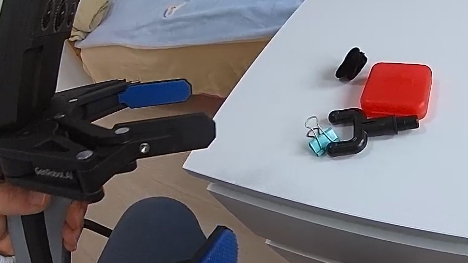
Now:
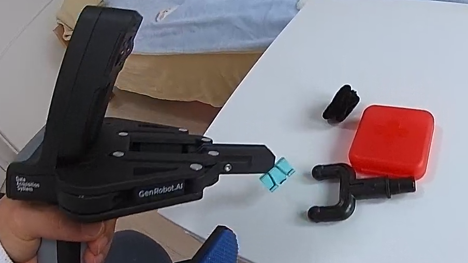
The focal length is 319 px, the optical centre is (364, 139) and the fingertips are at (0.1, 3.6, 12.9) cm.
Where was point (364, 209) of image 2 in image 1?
[375, 144]
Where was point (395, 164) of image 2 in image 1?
[400, 105]
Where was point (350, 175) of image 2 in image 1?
[362, 117]
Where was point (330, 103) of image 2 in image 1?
[341, 63]
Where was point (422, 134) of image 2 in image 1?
[422, 82]
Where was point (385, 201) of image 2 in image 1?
[393, 137]
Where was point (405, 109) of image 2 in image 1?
[407, 64]
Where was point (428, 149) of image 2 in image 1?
[428, 93]
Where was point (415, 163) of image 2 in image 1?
[418, 104]
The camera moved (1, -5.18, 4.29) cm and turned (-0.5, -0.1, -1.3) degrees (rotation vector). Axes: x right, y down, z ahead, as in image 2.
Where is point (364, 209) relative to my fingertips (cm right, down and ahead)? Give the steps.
Match in image 1: (375, 144)
Lens distortion: small
Without the rotation = (375, 144) rotated by (0.5, 0.1, 1.3) degrees = (375, 141)
Shift in y = 141 − 209 = -68 px
Pixels from centre = 141 − 139 = 2 px
Depth = (focal length × move down − pixels from centre × move ahead) / shift = (319 × (-5.18) − 2 × 4.29) / (-68) = (-1652.42 − 8.58) / (-68) = -1661 / (-68) = 24.4 cm
Right of the camera ≈ -0.1 cm
Down from the camera ≈ 5.5 cm
From the fingertips = (right, down, depth) − fingertips = (-0.1, 5.5, 24.4) − (0.1, 3.6, 12.9) = (-0.2, 1.9, 11.5) cm
Between the fingers? no
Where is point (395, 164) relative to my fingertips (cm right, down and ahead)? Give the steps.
Match in image 1: (400, 105)
Lens distortion: small
Without the rotation = (400, 105) rotated by (0.5, 0.1, 1.3) degrees = (401, 103)
Shift in y = 103 − 164 = -61 px
Pixels from centre = 103 − 139 = -36 px
Depth = (focal length × move down − pixels from centre × move ahead) / shift = (319 × (-5.18) − (-36) × 4.29) / (-61) = (-1652.42 − (-154.44)) / (-61) = -1497.98 / (-61) = 24.6 cm
Right of the camera = (x − centre x) × depth / focal length = (395 − 364) × 24.6 / 319 = 2.4 cm
Down from the camera = (y − centre y) × depth / focal length = (164 − 139) × 24.6 / 319 = 1.9 cm
From the fingertips = (right, down, depth) − fingertips = (2.4, 1.9, 24.6) − (0.1, 3.6, 12.9) = (2.3, -1.7, 11.7) cm
Between the fingers? no
